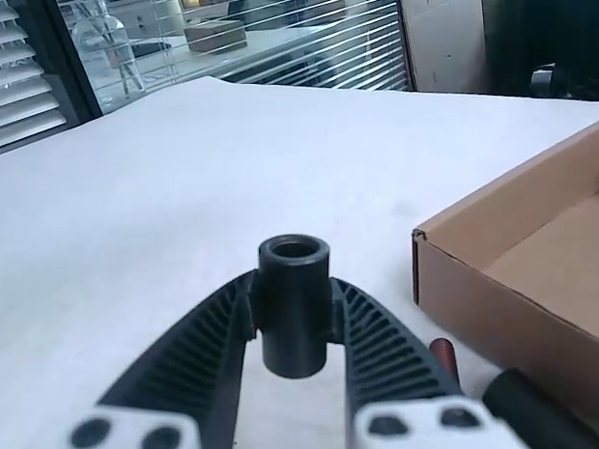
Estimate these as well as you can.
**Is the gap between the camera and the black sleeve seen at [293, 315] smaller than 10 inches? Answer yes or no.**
Yes

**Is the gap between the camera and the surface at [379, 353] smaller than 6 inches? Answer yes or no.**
Yes

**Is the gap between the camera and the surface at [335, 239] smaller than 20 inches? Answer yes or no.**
Yes

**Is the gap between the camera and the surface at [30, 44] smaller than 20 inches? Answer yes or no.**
No

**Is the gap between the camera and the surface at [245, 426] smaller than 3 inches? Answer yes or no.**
No

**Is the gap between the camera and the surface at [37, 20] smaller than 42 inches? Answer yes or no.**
Yes

